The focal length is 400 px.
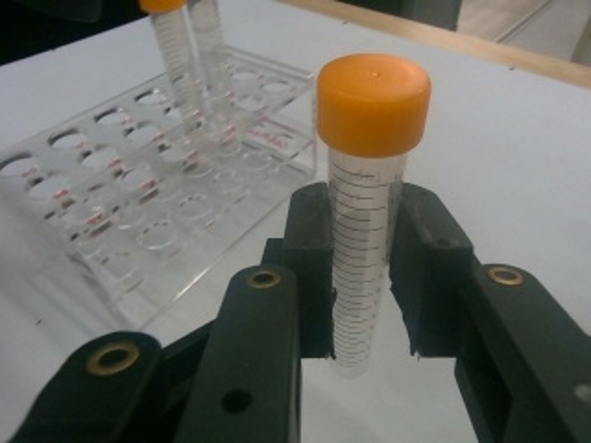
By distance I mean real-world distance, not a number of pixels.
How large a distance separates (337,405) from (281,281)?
12.3cm

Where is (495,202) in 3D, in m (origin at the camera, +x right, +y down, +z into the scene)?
(0.130, -0.013, 0.250)

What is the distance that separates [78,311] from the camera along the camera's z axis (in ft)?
0.708

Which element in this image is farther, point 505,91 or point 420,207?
point 505,91

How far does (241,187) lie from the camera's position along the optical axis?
230mm

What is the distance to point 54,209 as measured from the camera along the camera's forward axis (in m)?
0.167

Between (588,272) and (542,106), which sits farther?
(542,106)

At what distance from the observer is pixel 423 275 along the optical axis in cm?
7.4

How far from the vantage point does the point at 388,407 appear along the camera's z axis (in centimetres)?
17.0

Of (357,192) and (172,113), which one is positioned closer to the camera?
(357,192)

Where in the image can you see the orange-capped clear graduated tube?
(366, 202)

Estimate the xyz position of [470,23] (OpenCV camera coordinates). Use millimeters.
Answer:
(974, -1110, 2150)

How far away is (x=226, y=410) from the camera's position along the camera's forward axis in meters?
0.050

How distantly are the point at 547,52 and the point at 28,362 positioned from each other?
7.670 feet

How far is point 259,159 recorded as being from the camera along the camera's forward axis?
25.0 centimetres

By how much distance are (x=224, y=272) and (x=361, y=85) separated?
0.178m

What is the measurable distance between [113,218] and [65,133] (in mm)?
73

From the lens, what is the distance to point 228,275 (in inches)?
8.85
